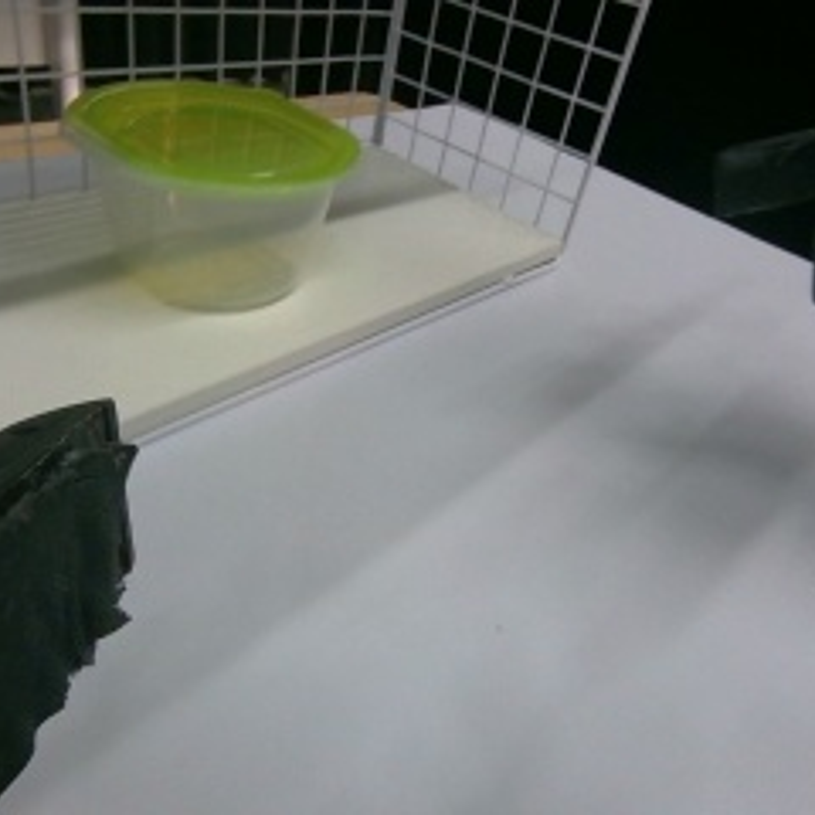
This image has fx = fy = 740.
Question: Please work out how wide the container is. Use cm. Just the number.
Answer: 9.5

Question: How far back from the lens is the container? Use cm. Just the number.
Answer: 24.7

